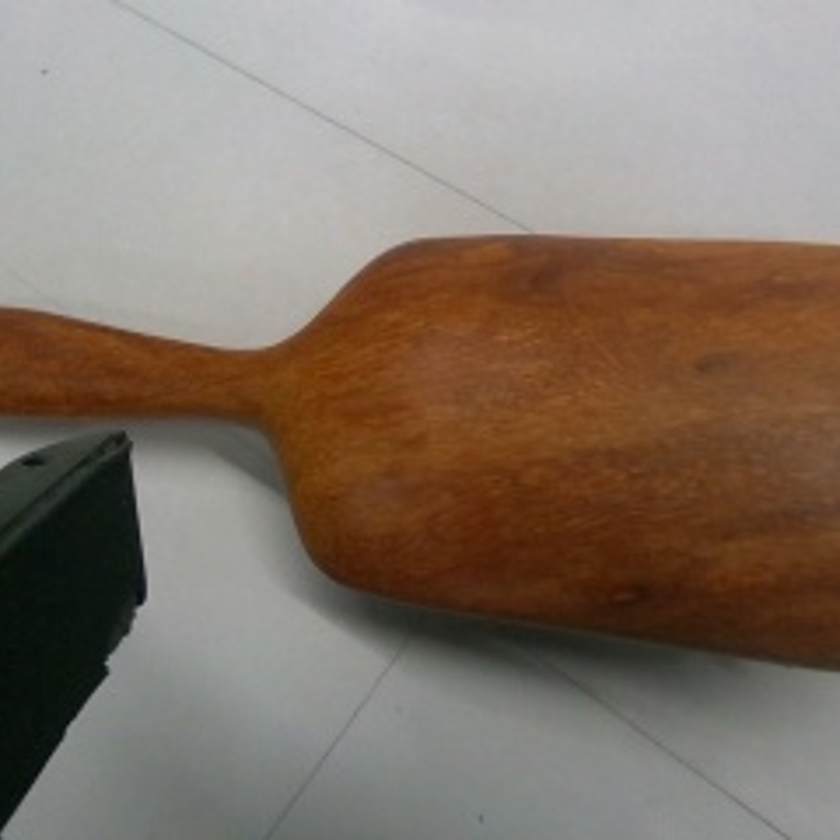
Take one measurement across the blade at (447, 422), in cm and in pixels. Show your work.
Actual span ≈ 7.9 cm
Edges: (420, 603), (476, 239)
Apparent span = √((476 - 420)² + (603 - 239)²) = 368 px
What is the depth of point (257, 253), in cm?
21.5
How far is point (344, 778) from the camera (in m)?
0.17
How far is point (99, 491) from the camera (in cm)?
8.3
